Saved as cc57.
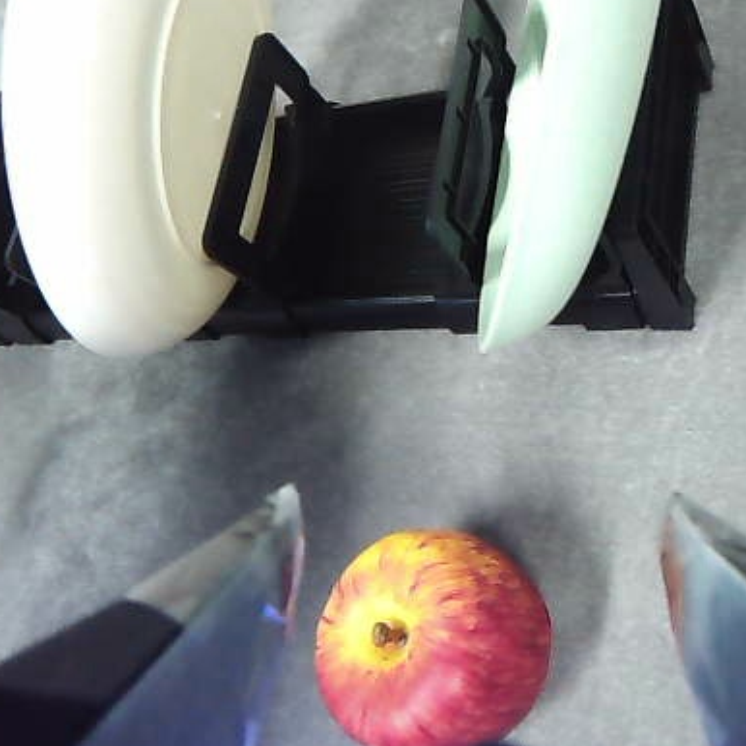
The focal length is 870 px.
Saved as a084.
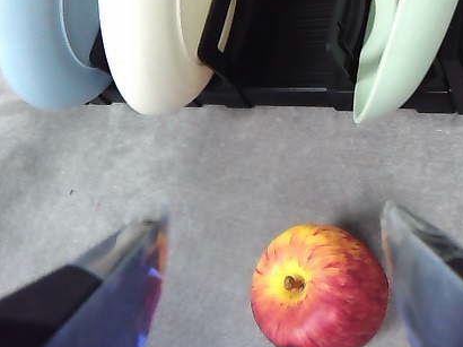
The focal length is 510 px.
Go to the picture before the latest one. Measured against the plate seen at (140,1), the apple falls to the right in the image.
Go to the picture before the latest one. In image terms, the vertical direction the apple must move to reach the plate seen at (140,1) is up.
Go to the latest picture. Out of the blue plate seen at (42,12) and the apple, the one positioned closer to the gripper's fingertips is the apple.
